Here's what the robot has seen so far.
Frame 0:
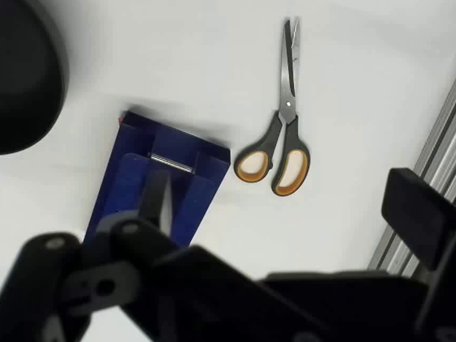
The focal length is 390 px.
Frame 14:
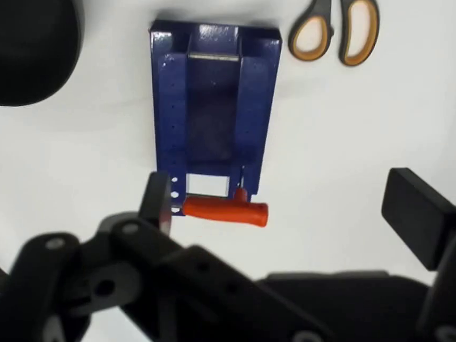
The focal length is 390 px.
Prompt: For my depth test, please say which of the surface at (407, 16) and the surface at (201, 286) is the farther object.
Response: The surface at (407, 16)

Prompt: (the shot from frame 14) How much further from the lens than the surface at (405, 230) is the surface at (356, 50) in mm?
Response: 269 mm

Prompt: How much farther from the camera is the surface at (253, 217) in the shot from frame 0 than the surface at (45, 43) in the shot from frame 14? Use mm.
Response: 130 mm

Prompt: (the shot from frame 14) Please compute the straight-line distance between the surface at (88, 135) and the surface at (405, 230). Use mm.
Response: 402 mm

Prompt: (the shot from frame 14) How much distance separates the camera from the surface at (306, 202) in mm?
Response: 536 mm

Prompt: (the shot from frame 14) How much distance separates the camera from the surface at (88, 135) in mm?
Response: 466 mm

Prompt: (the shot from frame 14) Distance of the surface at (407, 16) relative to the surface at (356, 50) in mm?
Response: 59 mm

